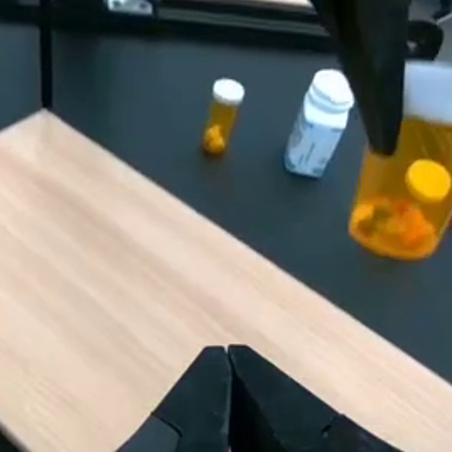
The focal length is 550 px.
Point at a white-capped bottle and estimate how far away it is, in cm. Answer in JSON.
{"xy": [321, 125], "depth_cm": 46.7}
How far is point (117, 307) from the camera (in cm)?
33.1
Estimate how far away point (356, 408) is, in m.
0.312
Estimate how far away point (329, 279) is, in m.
0.435
